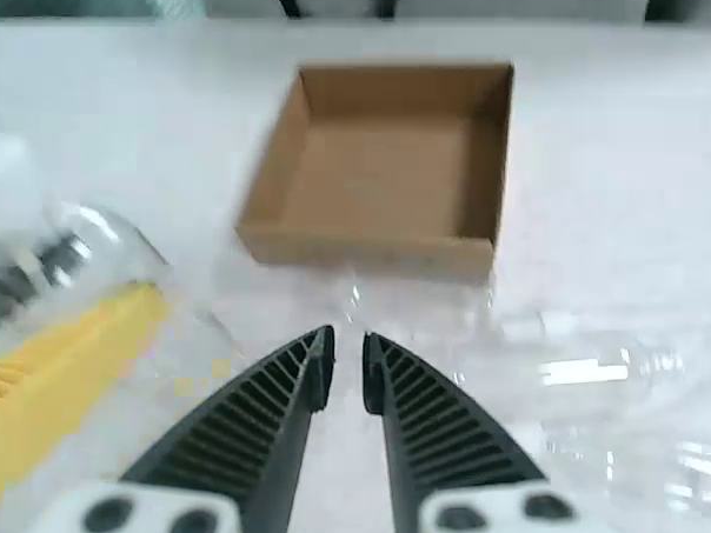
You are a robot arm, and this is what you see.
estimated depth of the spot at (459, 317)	13.5 in
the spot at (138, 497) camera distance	2.9 in
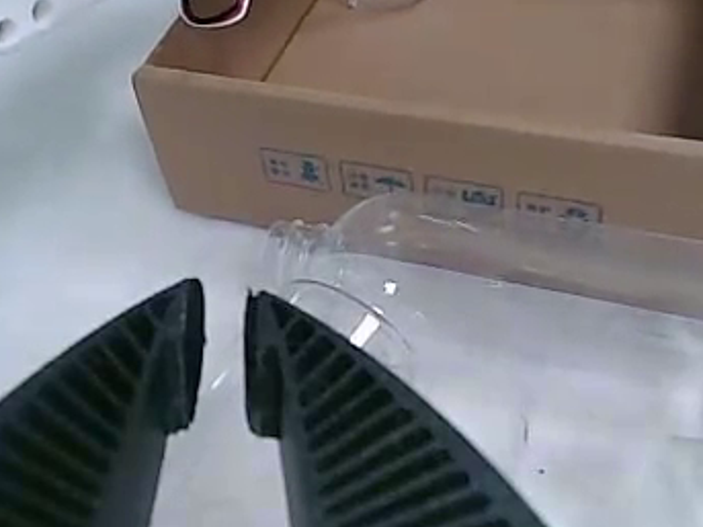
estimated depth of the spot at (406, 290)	9.7 in
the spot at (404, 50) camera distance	12.5 in
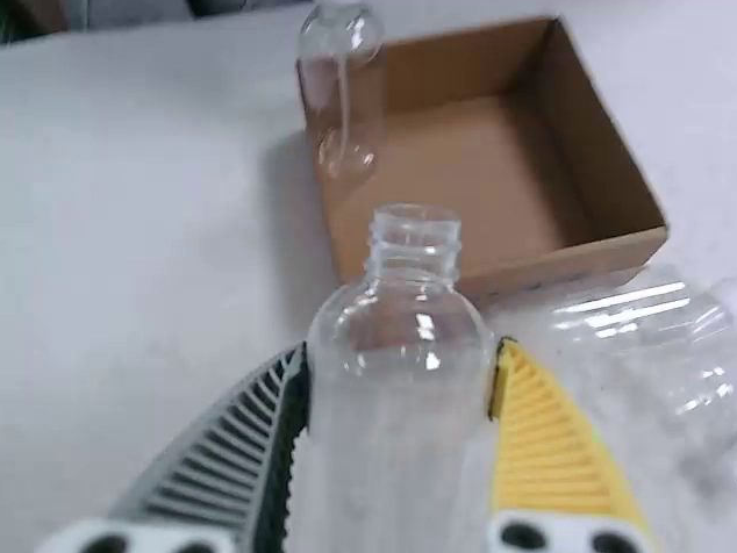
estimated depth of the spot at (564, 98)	12.3 in
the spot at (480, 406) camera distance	4.6 in
